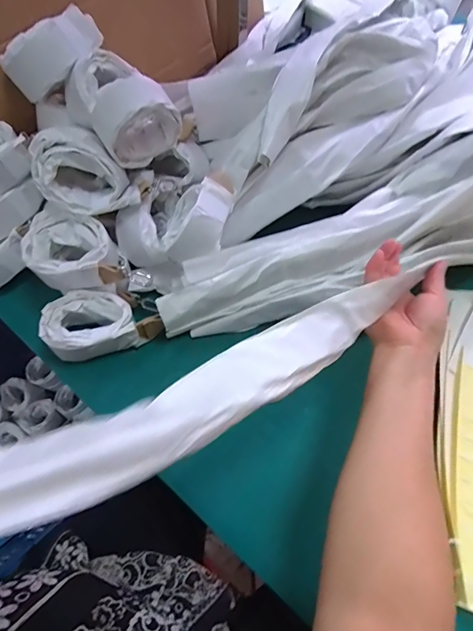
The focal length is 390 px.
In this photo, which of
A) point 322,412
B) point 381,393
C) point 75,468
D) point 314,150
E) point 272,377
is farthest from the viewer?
point 314,150

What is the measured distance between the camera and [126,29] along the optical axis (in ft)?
2.043

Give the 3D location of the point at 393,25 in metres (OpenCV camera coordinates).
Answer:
(0.233, -0.430, 0.581)

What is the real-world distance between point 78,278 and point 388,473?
0.385 metres

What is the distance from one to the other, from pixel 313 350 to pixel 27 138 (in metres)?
0.465

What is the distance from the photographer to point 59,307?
0.475 meters

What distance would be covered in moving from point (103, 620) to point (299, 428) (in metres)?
0.268

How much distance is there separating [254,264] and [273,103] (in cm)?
20.2

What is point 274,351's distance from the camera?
0.811 ft

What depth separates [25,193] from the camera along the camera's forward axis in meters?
0.516

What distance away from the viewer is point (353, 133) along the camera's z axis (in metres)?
0.523

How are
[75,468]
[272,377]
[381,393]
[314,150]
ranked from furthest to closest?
1. [314,150]
2. [381,393]
3. [272,377]
4. [75,468]

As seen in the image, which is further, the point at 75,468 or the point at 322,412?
the point at 322,412

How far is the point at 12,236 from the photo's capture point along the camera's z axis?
1.621 ft

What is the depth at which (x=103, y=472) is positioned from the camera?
16.8 centimetres

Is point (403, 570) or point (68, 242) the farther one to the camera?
point (68, 242)

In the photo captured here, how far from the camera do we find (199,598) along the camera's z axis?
43.6 centimetres

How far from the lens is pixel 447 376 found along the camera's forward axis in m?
0.470

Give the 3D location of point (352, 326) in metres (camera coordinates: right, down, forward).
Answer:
(0.090, 0.009, 0.305)

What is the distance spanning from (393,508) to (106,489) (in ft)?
0.687

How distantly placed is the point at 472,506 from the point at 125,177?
1.784 feet

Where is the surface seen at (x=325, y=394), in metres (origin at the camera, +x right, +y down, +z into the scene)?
(0.105, 0.093, 0.461)
